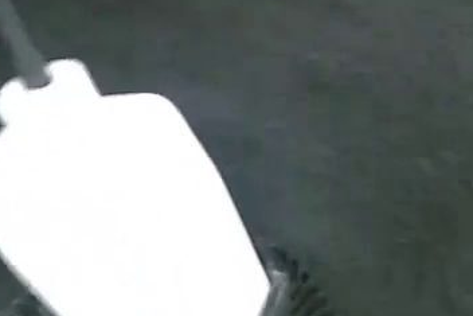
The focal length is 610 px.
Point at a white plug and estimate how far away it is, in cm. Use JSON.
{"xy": [97, 194], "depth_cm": 9.9}
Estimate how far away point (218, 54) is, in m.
0.11
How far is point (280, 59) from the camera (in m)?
0.11
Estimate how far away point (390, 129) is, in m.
0.12
